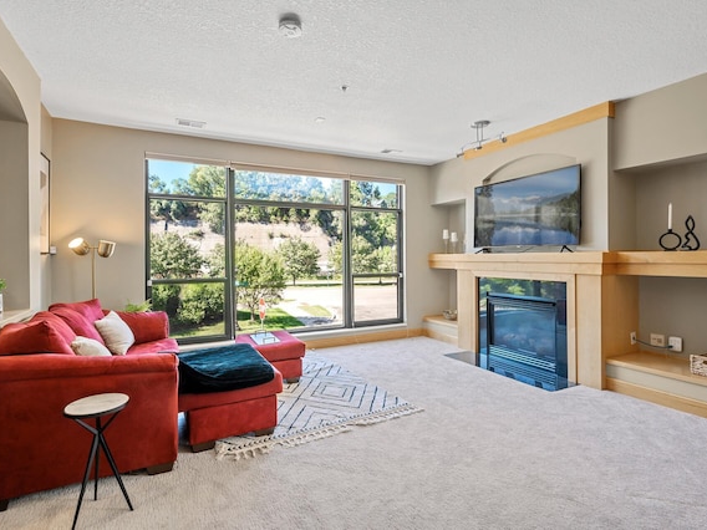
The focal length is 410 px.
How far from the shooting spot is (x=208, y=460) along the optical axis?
2.57 metres

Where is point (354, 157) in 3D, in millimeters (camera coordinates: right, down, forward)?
(7, -1564, 5907)

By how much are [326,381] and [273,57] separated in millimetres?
2944

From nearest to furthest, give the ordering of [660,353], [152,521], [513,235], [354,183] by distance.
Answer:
[152,521] → [660,353] → [513,235] → [354,183]

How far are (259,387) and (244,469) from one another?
57 centimetres

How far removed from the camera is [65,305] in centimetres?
339

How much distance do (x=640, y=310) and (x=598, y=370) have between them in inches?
33.0

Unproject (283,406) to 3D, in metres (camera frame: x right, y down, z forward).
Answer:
(-0.60, 1.20, 3.46)

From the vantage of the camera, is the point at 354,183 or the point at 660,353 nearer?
the point at 660,353

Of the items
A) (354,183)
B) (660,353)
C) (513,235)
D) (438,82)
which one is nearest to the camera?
(438,82)

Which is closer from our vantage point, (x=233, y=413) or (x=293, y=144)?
(x=233, y=413)

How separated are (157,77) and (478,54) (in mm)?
2518

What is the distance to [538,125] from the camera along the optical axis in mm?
4596

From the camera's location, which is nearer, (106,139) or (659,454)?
(659,454)

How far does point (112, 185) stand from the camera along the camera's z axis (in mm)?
4459

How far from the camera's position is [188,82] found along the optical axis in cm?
338

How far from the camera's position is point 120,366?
88.7 inches

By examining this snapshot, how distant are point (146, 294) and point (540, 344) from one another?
450cm

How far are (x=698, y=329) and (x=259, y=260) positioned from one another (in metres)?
4.73

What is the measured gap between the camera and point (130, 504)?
6.73 ft

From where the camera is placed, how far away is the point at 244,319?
5.27 metres

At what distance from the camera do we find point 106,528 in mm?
1910

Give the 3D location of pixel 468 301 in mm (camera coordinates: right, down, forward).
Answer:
(1534, 490, 5450)
